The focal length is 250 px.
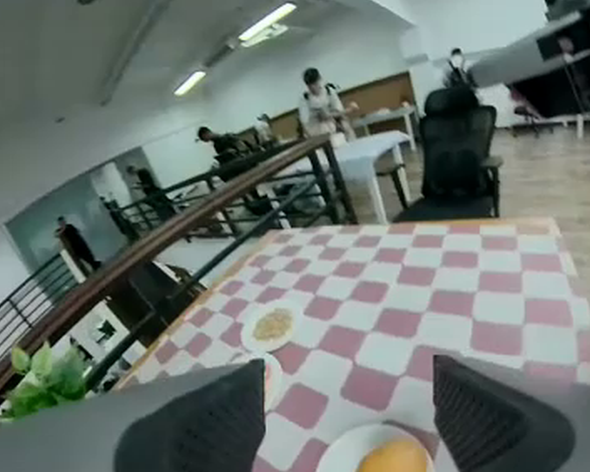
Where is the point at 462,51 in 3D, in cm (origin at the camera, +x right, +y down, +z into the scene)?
(254.3, -304.8, 292.8)

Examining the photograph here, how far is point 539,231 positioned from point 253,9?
199.20 inches

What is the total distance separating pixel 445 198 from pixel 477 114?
0.572 meters

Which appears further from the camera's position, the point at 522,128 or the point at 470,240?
the point at 522,128

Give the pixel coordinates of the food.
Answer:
[386,471]

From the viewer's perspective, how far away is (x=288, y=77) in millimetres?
4991

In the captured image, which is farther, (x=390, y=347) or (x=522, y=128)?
(x=522, y=128)

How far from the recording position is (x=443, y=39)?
117.88 inches

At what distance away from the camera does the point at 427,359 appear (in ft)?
1.121

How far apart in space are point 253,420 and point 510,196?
2.653 meters

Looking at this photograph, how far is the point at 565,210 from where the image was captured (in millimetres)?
1307

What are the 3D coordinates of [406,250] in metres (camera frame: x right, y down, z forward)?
(0.286, 0.037, 0.601)

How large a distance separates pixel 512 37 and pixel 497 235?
4494 mm

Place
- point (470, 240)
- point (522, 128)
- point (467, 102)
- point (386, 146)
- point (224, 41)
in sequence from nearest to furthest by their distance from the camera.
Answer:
1. point (470, 240)
2. point (467, 102)
3. point (386, 146)
4. point (522, 128)
5. point (224, 41)

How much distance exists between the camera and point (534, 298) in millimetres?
317

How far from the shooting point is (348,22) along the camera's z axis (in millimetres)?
3806

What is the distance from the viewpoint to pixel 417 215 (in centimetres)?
140.9

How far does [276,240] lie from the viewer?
0.978 m
